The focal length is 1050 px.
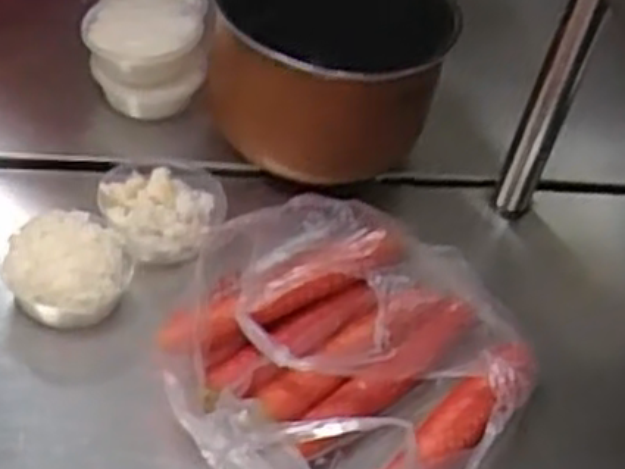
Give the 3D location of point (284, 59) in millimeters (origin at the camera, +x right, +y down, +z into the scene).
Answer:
(-26, -153, 943)

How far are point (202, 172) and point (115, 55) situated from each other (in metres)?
0.141

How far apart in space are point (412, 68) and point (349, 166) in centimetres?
13.6

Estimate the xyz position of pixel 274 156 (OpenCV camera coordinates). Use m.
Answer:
(-0.038, -0.075, 1.030)

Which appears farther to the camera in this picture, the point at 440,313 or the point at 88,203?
the point at 88,203

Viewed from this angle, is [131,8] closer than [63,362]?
No

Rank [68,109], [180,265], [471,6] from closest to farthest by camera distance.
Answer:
[180,265] → [68,109] → [471,6]

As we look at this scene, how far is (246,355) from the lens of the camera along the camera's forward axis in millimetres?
817

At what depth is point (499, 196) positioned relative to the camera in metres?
1.022

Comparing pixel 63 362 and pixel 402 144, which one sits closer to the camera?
pixel 63 362

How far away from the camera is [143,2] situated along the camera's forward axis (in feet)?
3.400

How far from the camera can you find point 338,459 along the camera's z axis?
0.779 metres

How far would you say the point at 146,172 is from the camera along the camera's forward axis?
957 millimetres

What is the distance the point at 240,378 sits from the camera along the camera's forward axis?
0.791 metres

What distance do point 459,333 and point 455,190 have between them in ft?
0.945

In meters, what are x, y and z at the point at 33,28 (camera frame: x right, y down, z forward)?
(-0.310, -0.229, 1.163)

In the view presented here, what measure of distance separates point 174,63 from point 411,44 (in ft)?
0.737

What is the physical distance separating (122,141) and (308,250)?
0.348 m

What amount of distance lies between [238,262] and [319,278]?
2.53 inches

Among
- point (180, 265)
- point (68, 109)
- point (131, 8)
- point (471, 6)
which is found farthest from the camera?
point (471, 6)

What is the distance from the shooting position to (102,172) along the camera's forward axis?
3.277 ft

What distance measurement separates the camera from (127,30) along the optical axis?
1.018 m

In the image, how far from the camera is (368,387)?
2.629 feet
